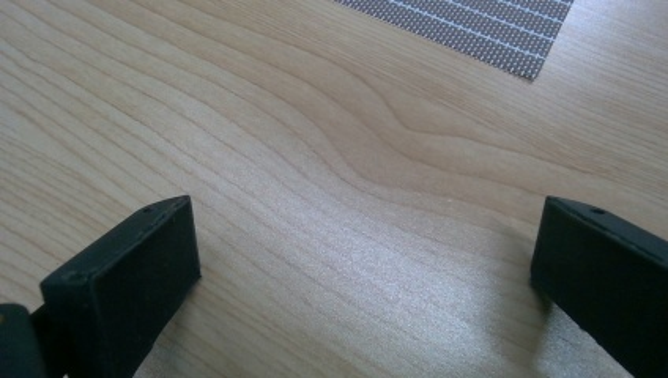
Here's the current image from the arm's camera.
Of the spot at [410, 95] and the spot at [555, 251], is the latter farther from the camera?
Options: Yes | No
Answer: No
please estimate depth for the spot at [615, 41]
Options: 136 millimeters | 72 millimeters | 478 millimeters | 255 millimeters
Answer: 136 millimeters
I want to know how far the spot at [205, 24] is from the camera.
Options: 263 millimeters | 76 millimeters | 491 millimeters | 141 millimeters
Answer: 141 millimeters
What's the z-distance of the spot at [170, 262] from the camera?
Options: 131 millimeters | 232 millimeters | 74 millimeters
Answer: 74 millimeters
